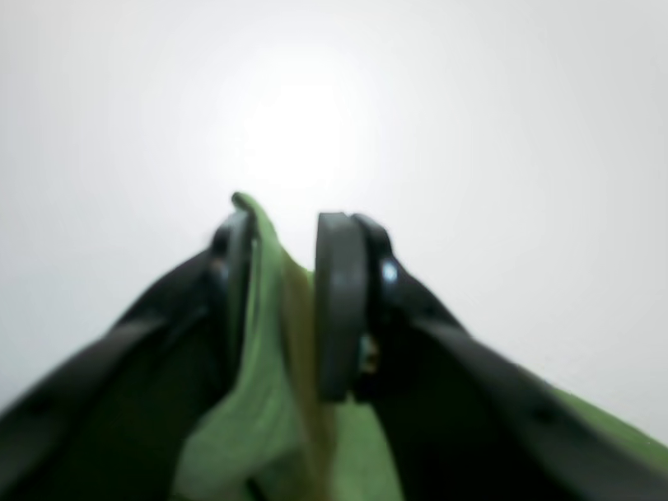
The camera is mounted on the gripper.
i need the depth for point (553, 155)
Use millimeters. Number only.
187

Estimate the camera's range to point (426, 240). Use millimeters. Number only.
170

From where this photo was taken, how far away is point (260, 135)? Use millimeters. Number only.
157

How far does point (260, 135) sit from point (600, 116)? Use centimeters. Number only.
13.9

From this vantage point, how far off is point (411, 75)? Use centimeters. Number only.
17.4

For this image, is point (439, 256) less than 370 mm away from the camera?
yep

